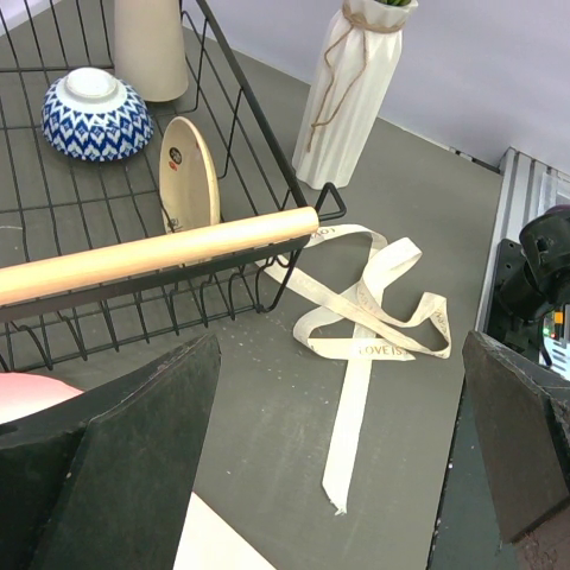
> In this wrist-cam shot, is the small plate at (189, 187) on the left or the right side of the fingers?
left
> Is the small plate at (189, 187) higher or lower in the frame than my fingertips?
higher
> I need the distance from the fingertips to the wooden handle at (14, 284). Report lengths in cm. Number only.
18.9
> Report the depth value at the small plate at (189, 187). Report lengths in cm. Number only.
46.1
